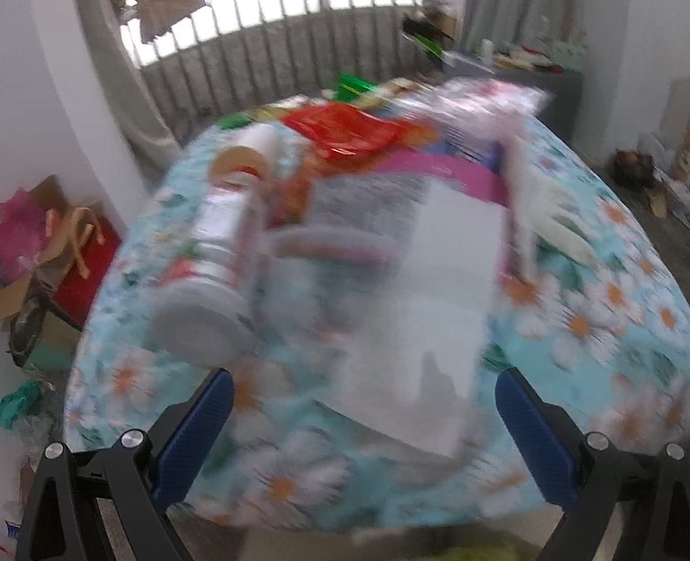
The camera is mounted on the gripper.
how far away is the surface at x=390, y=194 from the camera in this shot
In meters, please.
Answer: roughly 0.227m
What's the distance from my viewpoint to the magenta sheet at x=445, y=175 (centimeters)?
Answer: roughly 21.7cm
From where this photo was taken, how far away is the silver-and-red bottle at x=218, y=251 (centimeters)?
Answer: roughly 20.2cm
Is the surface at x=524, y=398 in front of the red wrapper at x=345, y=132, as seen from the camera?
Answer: yes
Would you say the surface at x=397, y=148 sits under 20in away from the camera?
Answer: yes
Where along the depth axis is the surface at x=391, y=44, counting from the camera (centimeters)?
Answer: roughly 189.3cm
